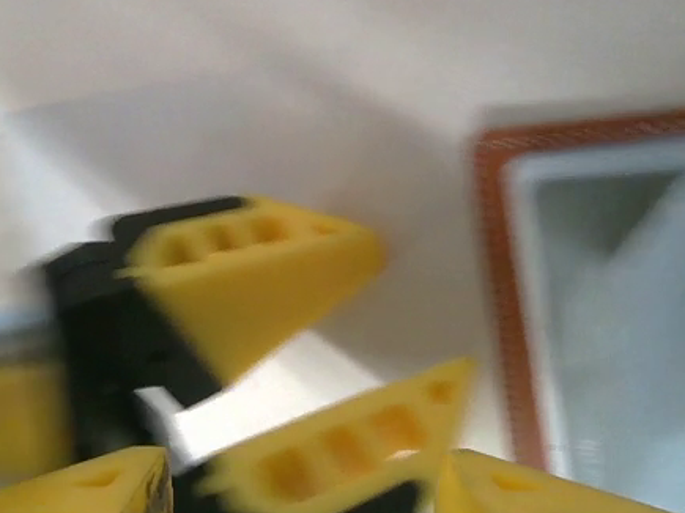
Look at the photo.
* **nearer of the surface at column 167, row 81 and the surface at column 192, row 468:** the surface at column 192, row 468
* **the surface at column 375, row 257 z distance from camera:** 16.8cm
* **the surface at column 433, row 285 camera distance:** 16.1cm
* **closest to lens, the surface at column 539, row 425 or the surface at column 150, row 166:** the surface at column 539, row 425
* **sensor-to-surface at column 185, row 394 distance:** 16.8cm
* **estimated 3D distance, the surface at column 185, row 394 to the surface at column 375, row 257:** 6.5cm
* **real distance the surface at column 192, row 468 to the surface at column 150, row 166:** 14.5cm
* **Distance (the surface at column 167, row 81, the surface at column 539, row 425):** 15.3cm
